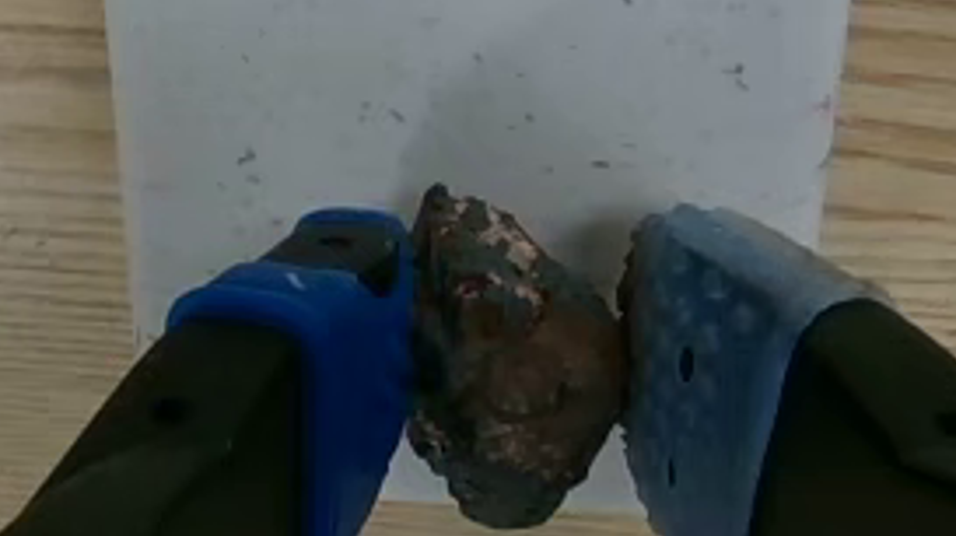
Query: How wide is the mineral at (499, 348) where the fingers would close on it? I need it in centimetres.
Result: roughly 2.0 cm
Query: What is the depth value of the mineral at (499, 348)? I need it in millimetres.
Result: roughly 129 mm
